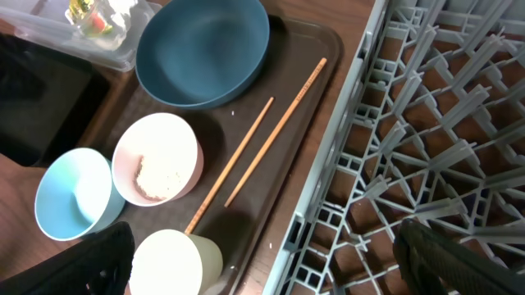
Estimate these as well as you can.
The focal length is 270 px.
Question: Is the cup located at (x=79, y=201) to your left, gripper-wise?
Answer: yes

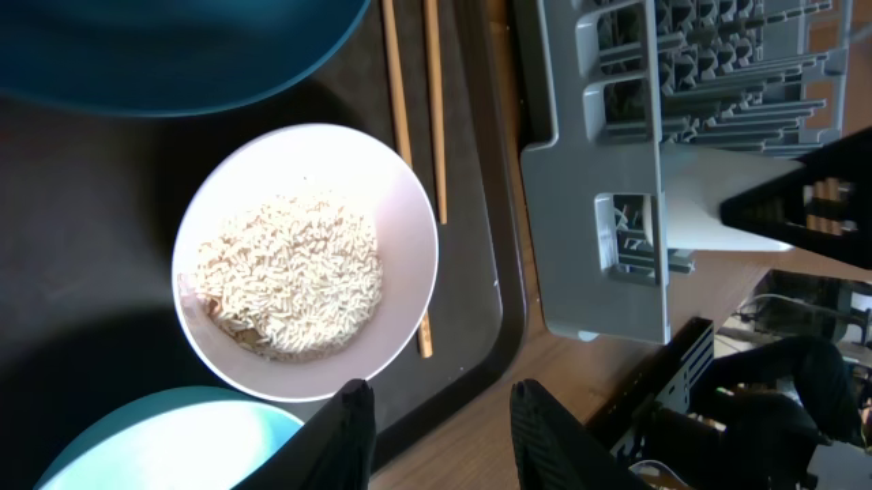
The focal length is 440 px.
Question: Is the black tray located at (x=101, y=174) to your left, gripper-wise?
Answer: yes

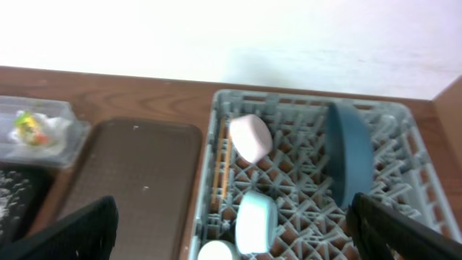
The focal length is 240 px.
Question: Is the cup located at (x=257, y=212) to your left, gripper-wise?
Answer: no

